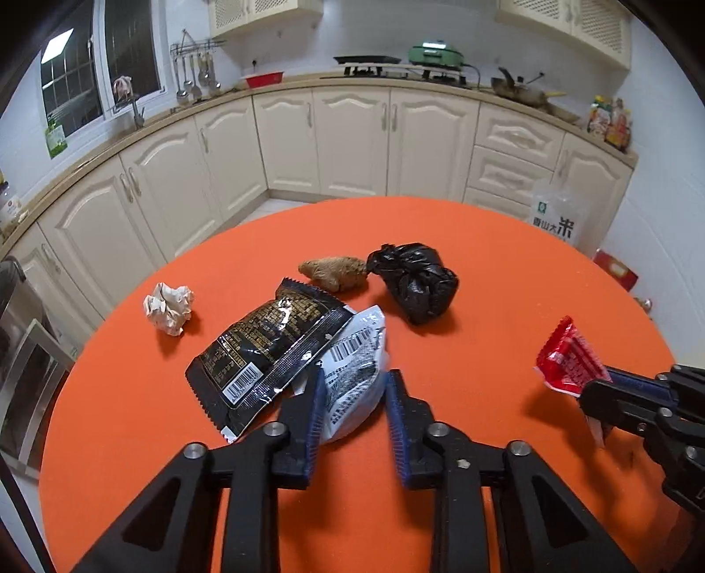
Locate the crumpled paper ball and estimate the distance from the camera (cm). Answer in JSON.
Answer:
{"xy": [169, 307], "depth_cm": 18.5}

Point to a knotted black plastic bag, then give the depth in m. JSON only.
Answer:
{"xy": [416, 282], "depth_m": 0.178}

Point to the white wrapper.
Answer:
[357,352]

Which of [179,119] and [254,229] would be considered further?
[179,119]

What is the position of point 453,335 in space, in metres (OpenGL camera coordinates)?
(0.070, -0.020, -0.187)

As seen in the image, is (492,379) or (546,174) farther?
(546,174)

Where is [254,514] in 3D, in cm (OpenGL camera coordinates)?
(-2.5, -5.2, -5.3)

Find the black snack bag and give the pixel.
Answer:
(264,348)

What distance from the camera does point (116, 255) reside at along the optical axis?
84.2 centimetres

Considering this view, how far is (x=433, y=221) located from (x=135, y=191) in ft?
3.97

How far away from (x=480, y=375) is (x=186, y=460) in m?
0.17

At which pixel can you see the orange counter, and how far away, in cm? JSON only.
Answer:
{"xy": [506, 265], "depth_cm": 23.5}

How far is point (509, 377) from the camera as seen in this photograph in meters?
0.16

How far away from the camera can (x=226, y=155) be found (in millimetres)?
1250

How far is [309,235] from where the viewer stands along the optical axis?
0.27 metres

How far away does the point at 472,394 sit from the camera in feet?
0.52

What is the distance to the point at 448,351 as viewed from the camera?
179 mm

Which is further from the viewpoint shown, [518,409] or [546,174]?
[546,174]

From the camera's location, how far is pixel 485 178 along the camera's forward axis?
3.728 ft

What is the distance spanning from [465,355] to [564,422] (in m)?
0.09

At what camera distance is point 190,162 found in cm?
105.2

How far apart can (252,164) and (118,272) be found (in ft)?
3.31
